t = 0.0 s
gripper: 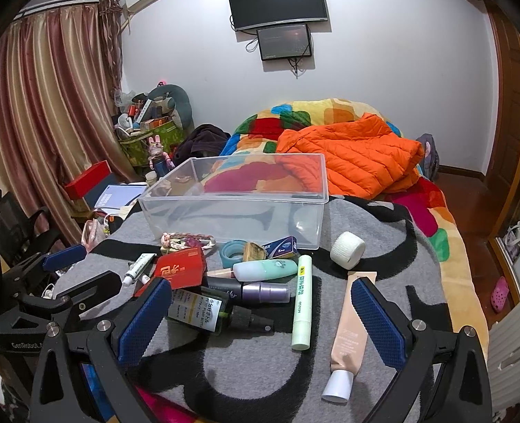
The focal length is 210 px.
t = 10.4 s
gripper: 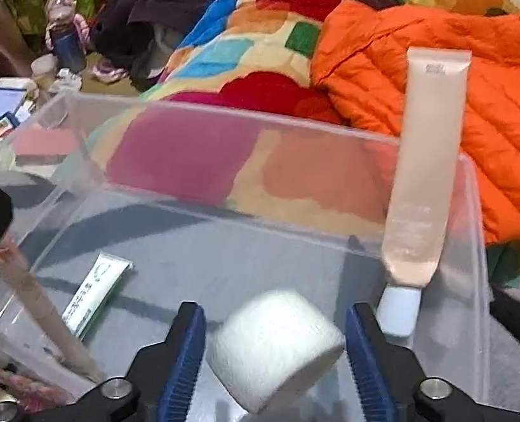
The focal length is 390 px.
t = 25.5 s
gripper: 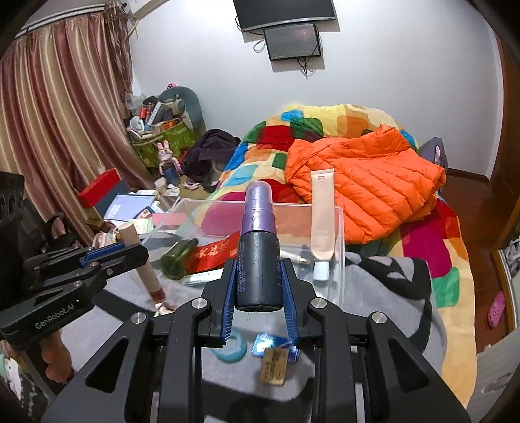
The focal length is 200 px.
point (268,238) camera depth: 4.5 inches
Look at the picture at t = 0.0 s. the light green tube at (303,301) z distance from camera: 6.9 inches
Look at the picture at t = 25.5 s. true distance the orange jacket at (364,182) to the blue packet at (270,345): 16.0 inches
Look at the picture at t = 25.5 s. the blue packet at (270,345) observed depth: 7.1 inches
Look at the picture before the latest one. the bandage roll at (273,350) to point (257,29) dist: 24.5 inches
